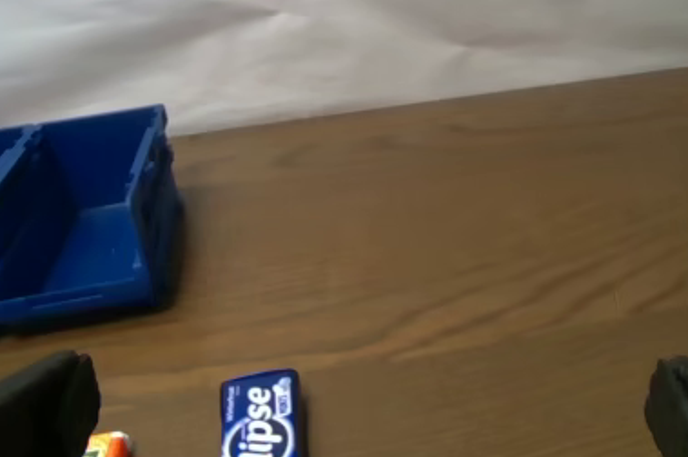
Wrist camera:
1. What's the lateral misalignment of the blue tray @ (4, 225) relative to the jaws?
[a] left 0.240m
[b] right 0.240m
[a] left 0.240m
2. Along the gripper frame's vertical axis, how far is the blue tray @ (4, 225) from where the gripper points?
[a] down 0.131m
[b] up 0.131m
[a] down 0.131m
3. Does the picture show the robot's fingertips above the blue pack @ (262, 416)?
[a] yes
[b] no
[a] yes
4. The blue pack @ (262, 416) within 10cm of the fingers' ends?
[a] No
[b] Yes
[a] No
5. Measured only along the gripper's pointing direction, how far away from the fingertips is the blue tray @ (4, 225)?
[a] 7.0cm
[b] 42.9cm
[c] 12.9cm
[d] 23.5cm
[d] 23.5cm
